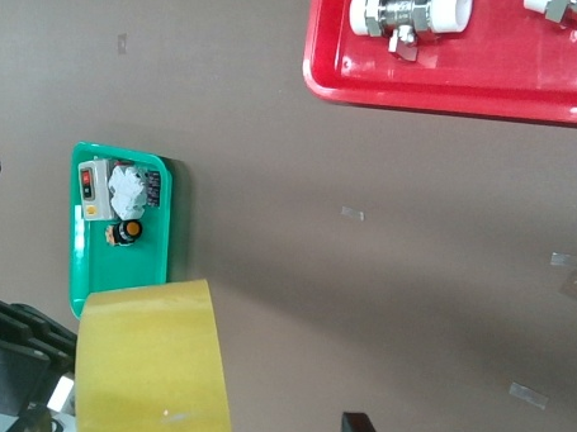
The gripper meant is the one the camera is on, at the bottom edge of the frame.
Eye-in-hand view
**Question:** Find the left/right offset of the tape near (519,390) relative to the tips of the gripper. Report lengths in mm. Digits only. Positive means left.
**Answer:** -281

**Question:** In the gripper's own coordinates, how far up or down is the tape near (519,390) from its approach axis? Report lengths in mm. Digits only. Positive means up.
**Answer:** -111

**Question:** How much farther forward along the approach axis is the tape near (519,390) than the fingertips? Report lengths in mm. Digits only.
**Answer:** 278

